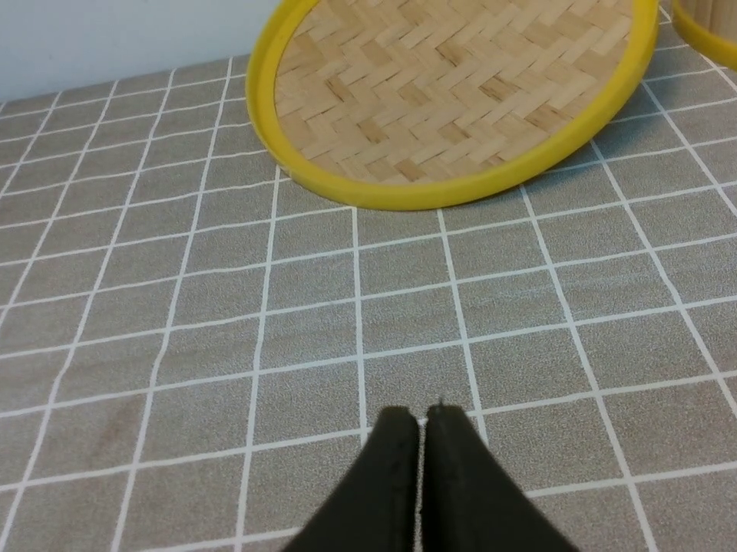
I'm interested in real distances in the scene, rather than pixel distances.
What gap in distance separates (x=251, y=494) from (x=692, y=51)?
39.3 centimetres

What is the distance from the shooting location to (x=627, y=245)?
32.9 cm

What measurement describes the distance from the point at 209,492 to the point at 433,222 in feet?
0.581

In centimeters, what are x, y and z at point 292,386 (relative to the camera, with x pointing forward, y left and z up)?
(30.3, 3.3, -4.8)

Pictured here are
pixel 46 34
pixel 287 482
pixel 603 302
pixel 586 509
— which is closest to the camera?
pixel 586 509

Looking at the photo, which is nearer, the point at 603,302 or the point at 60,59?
the point at 603,302

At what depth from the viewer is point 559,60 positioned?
0.406m

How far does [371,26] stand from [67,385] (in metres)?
0.292

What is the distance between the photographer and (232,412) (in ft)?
0.979

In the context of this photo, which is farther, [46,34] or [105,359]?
[46,34]

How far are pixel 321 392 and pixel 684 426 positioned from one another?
14.5cm

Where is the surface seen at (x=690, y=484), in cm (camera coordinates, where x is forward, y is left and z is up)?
(23.5, -11.2, -7.3)

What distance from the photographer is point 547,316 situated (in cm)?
30.5

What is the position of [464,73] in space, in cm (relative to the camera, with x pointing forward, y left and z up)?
(42.9, -6.0, 12.5)

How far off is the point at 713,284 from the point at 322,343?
6.97 inches

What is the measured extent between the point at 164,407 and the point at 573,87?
273 millimetres

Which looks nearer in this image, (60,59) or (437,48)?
(437,48)

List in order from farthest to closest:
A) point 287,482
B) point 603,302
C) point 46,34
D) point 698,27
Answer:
point 46,34, point 698,27, point 603,302, point 287,482

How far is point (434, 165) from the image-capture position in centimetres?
38.9

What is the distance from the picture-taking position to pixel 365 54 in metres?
0.455

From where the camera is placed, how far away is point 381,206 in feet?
1.258

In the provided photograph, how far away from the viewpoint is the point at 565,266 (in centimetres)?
32.6

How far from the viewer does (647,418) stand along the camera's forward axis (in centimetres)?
25.7
